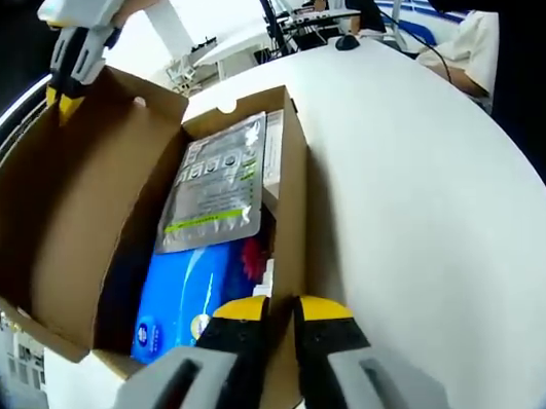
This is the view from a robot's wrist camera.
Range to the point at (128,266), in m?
Estimated at 0.172 meters.

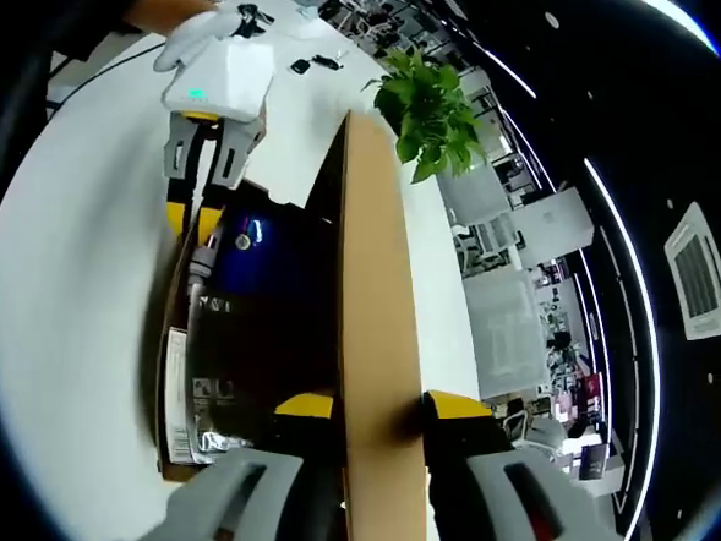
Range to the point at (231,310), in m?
Estimated at 0.225 meters.

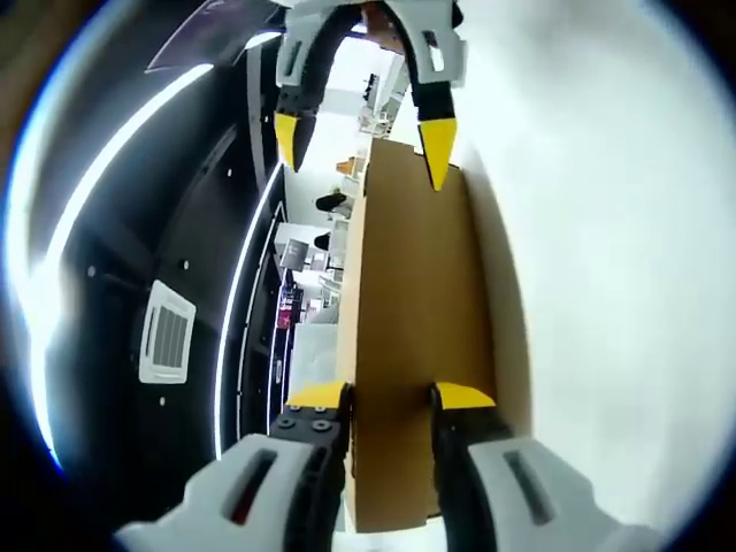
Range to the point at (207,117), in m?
Estimated at 1.924 meters.

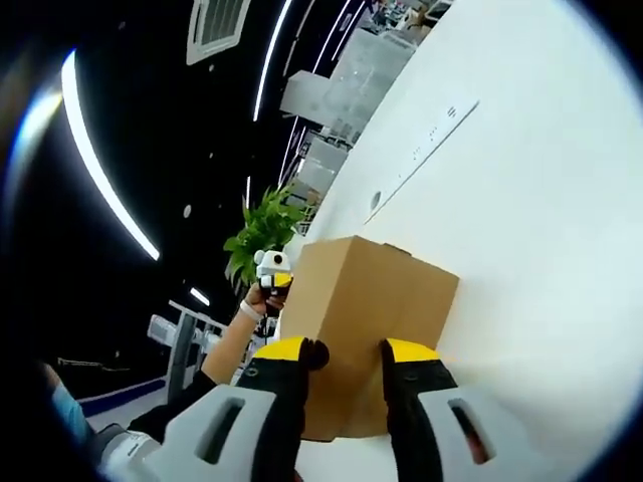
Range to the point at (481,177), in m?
Estimated at 0.142 meters.

